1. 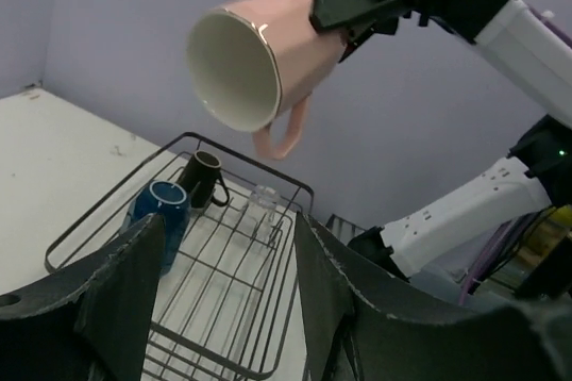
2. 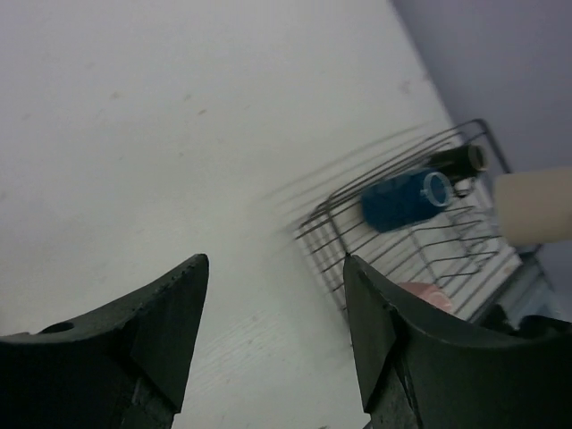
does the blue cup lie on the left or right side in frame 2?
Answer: right
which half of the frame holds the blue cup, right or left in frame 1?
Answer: left
